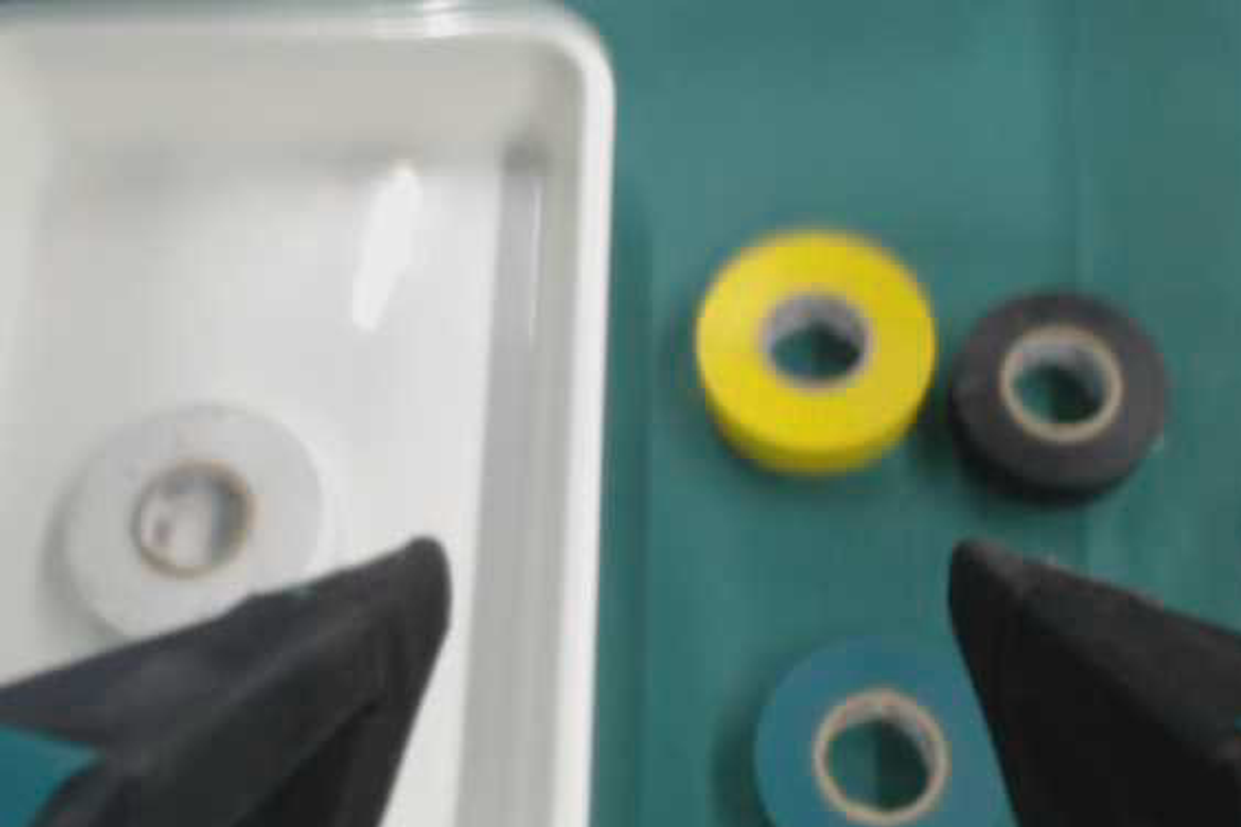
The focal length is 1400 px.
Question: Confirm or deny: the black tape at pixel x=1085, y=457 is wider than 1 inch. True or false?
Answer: true

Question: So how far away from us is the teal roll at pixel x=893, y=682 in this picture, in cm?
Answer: 39.9 centimeters

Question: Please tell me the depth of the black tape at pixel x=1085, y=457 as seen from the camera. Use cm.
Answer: 42.4 centimeters

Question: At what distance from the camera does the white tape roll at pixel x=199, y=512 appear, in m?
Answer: 0.425 meters

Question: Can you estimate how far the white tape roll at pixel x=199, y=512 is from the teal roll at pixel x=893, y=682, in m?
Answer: 0.214 meters

